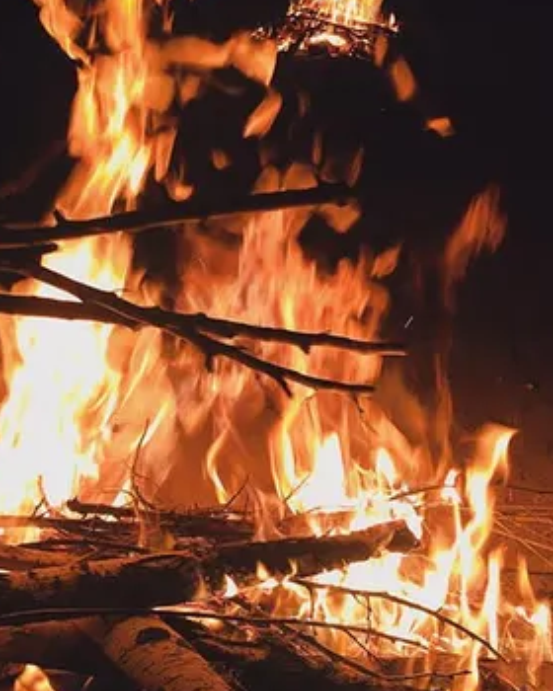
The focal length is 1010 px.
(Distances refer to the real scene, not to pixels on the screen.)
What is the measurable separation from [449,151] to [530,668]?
14.7 ft

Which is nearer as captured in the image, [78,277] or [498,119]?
[78,277]

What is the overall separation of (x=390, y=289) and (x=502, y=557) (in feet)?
7.41

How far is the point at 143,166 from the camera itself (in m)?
5.02

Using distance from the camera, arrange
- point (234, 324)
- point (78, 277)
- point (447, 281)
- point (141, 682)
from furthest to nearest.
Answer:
point (447, 281) > point (78, 277) > point (234, 324) > point (141, 682)

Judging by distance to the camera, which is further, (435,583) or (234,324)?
(435,583)

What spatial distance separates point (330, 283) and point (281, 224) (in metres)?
0.39

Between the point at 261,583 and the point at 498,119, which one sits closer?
the point at 261,583

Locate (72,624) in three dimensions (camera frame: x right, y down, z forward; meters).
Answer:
(-0.52, 0.71, 2.55)

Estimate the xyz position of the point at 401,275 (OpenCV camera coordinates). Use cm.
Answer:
(76, -42, 621)

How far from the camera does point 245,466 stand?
15.9 feet

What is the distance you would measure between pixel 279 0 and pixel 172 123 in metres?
3.38

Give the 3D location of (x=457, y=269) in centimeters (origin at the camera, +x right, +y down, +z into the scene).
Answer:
(110, -46, 629)

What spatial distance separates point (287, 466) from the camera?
451 cm

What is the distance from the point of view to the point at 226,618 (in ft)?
8.72

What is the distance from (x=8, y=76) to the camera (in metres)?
7.16

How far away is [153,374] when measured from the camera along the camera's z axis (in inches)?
185

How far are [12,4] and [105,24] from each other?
2548 mm

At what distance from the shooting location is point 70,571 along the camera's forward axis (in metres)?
2.64

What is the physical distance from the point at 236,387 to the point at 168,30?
6.46ft

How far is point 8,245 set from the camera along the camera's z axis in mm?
2734

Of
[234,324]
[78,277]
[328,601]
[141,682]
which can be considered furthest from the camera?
[78,277]

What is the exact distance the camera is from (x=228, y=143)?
6.52 m
